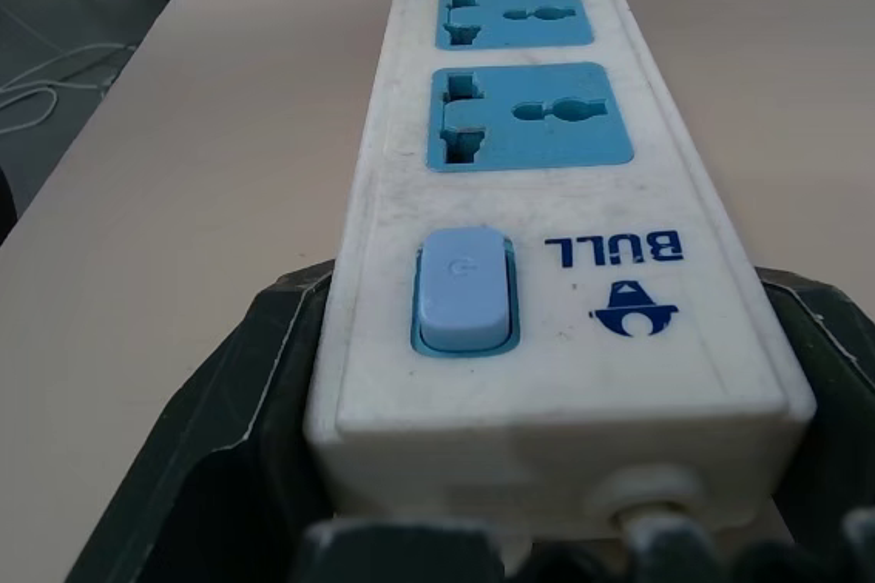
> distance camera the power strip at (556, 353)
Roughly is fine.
7 cm or so.
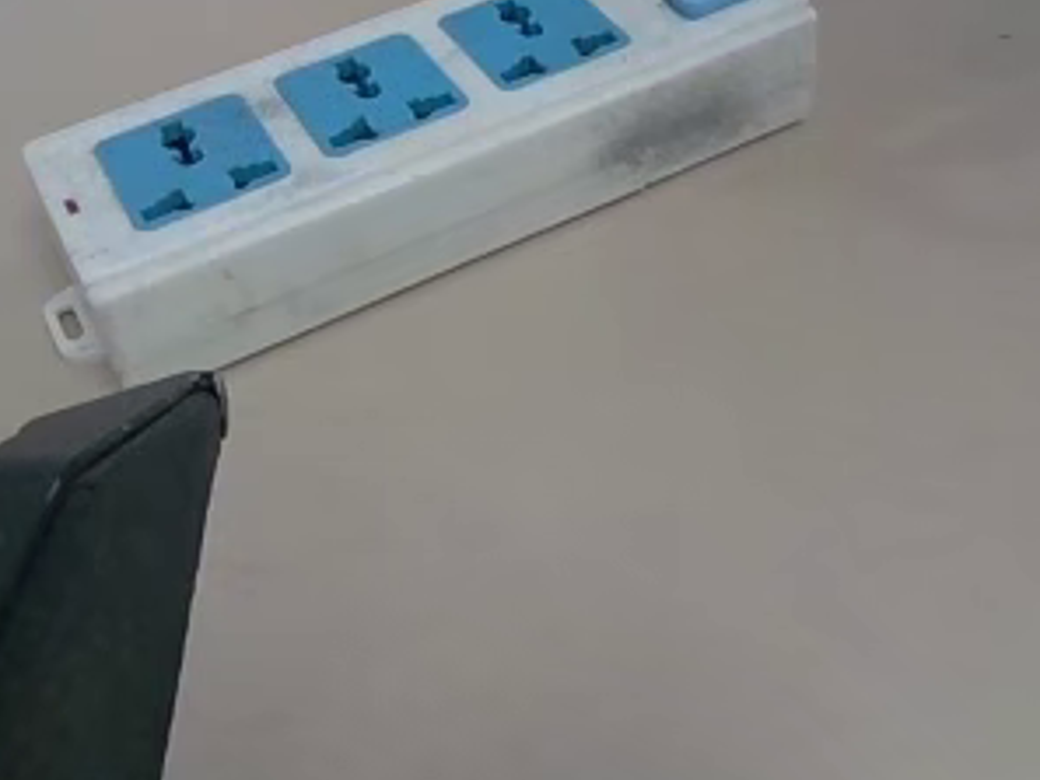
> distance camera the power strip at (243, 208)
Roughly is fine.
28 cm or so.
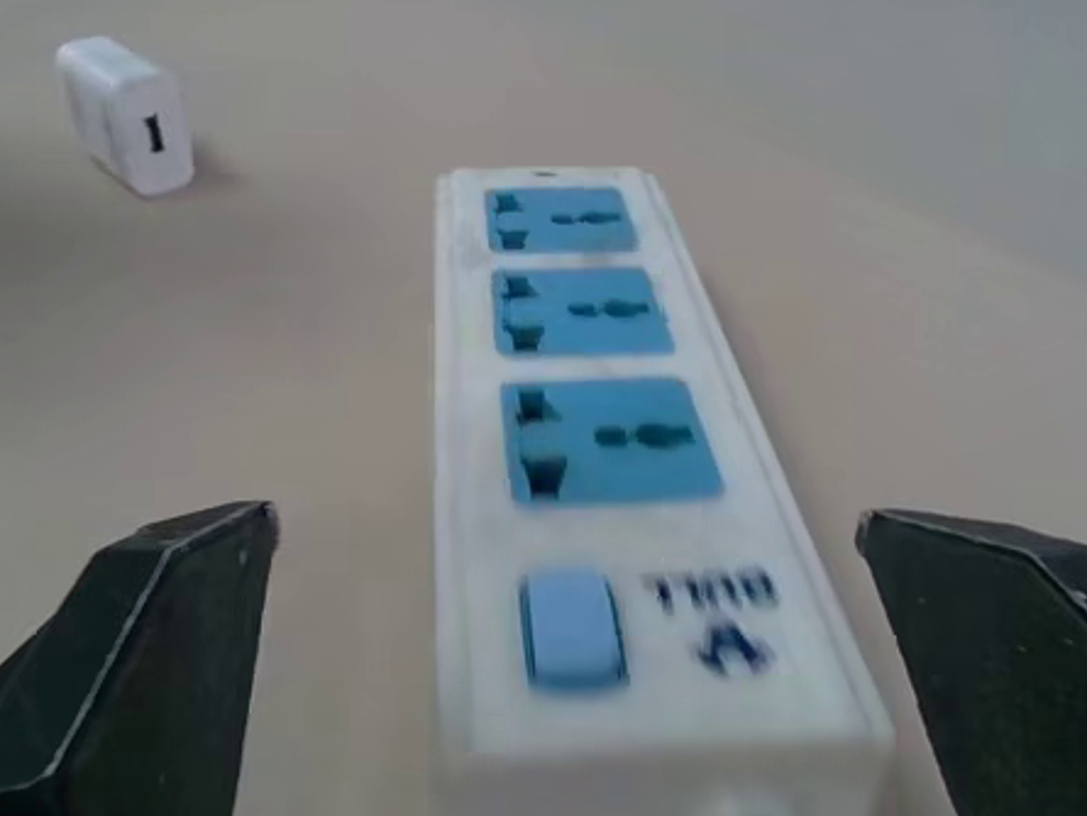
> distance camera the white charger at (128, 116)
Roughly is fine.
29 cm or so.
